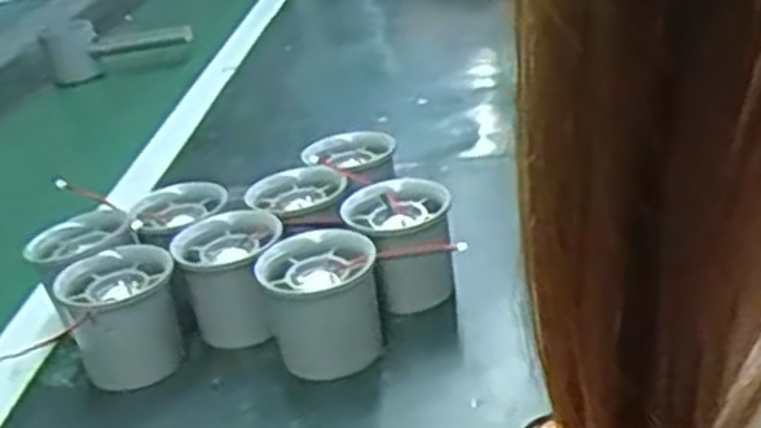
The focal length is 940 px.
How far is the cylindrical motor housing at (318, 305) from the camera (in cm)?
44.6
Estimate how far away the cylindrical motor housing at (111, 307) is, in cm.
46.1
